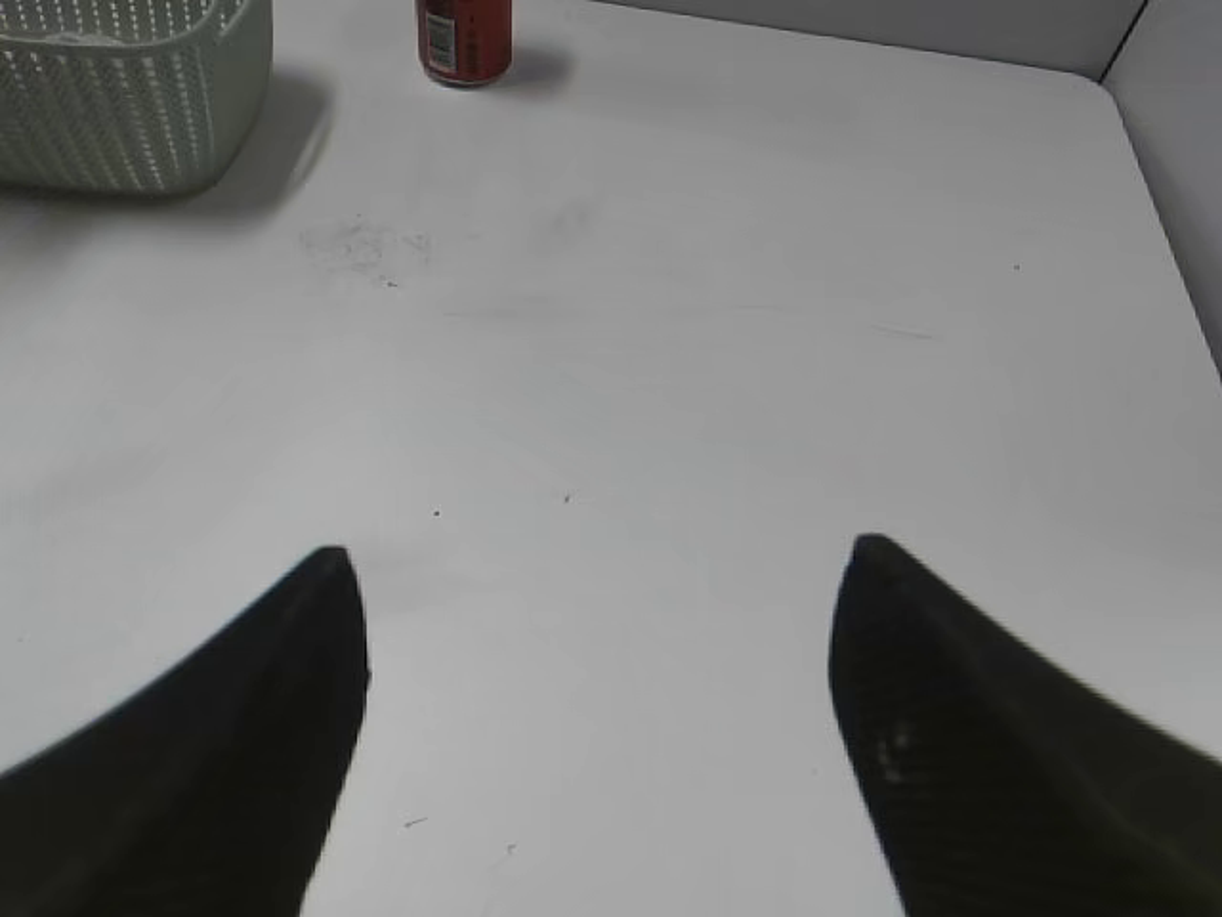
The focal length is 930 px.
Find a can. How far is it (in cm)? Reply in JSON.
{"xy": [463, 39], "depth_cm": 52.1}
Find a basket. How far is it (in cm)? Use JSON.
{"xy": [125, 98], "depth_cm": 40.7}
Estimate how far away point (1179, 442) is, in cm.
42.0
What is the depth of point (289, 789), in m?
0.094
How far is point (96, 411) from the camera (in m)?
0.384
